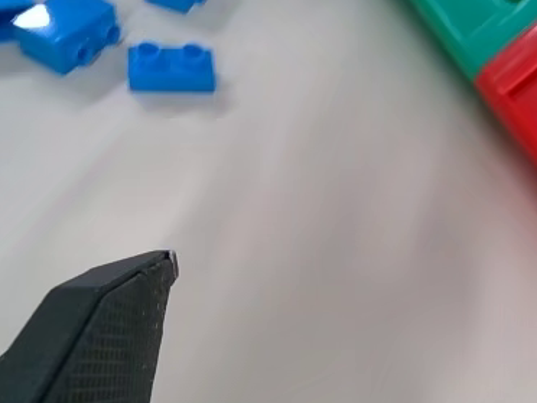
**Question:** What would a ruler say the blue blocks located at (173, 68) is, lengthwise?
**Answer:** 1.2 in

